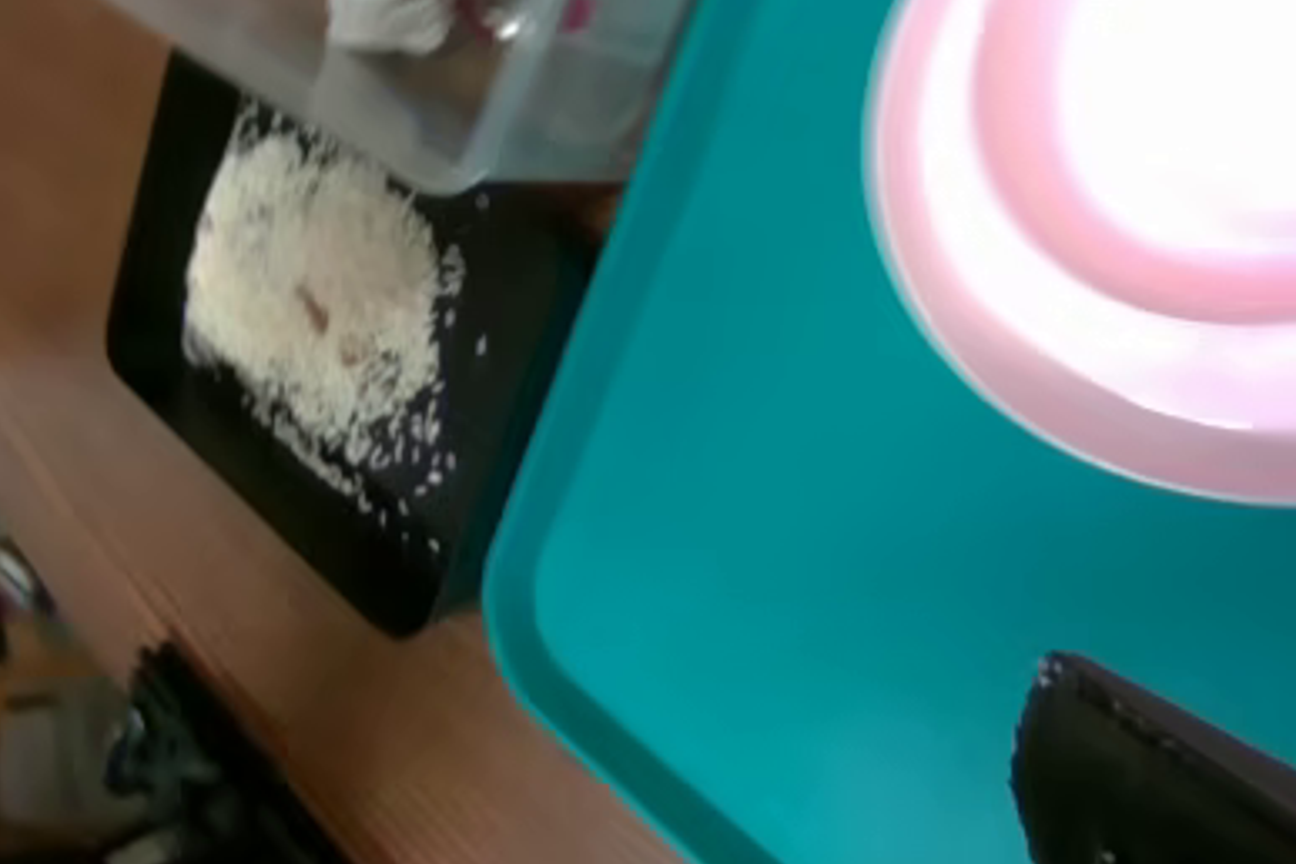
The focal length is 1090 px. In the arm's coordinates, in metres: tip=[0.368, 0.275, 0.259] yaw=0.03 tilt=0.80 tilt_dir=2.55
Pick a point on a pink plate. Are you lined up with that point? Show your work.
Pink plate: at (1220, 142)
Going straight down, the gripper lands at: (1097, 453)
Gap right in the image ≈ 0.024 m
Gap up in the image ≈ 0.080 m
Image right, in the arm's axes = (cos(yaw), sin(yaw)) = (cos(0.03), sin(0.03)) = (1.000, 0.030)
Image up, in the arm's axes = (-sin(yaw), cos(yaw)) = (-0.030, 1.000)
Move = gap right · image right + gap up · image up = 0.024 · (1.000, 0.030) + 0.080 · (-0.030, 1.000) = (0.022, 0.081) m
Goal = tip + move = (0.368, 0.275) + (0.022, 0.081) = (0.390, 0.356) m
Length of the move = √(0.022² + 0.081²) = 0.084 m
Lined up (within 0.02 m)? 0.084 ≥ 0.02, so no
